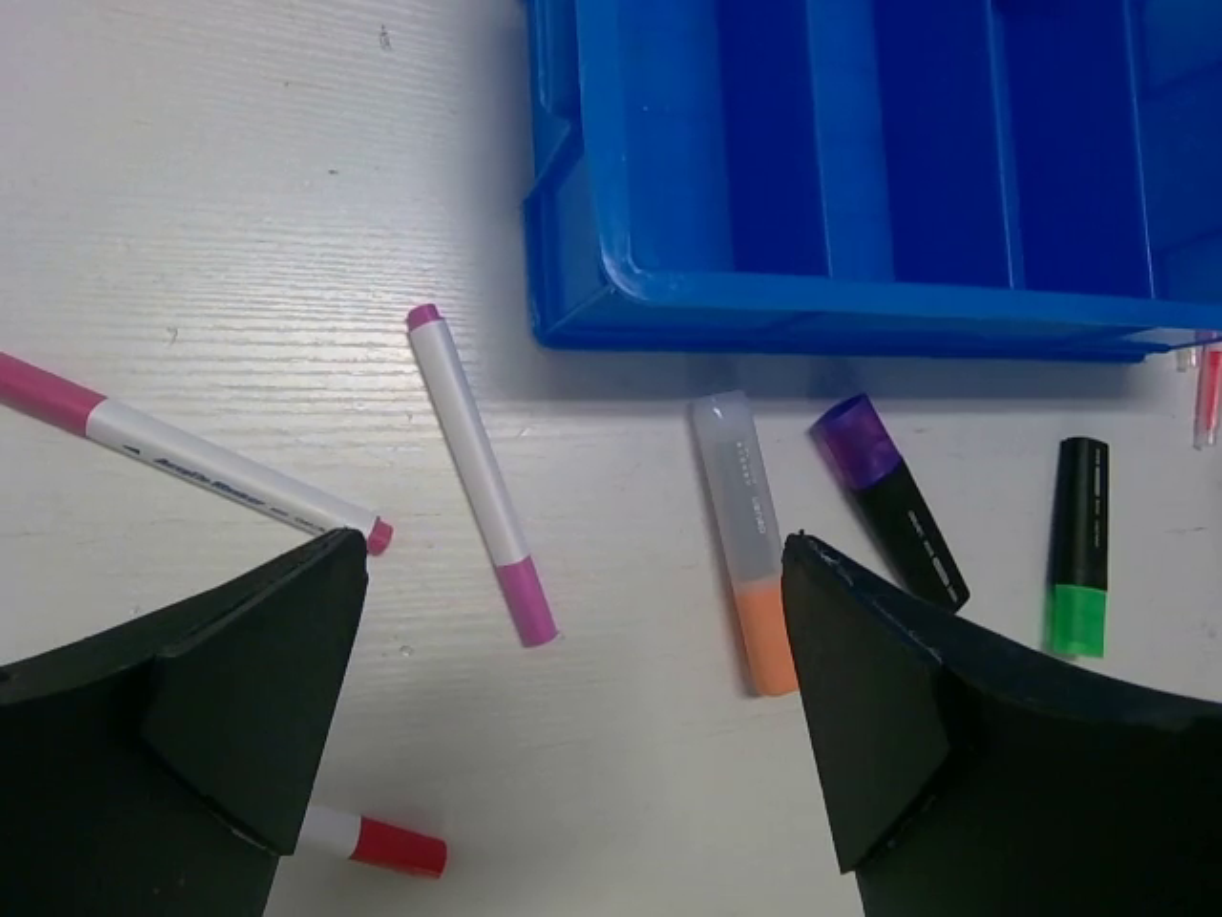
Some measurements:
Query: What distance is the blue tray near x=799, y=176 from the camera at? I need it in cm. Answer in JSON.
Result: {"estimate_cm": 25.9}
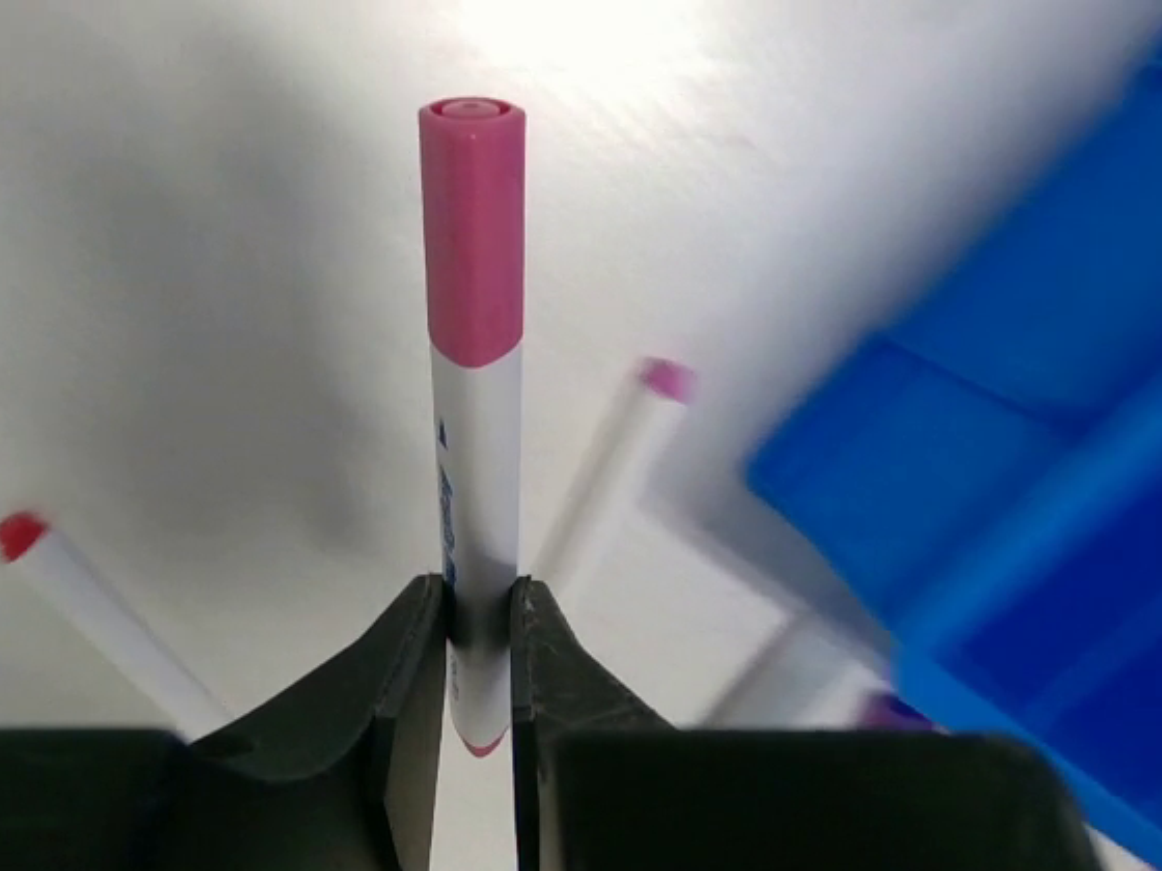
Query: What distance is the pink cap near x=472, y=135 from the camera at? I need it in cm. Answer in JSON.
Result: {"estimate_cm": 9.2}
